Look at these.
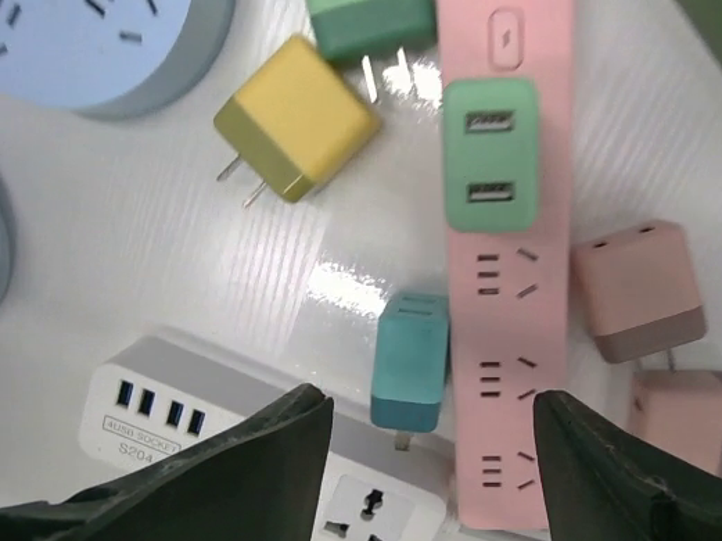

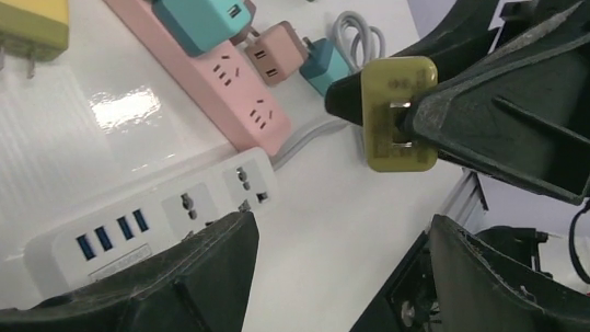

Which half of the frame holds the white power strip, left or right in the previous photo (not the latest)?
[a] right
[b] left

b

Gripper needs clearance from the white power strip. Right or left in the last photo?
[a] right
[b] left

a

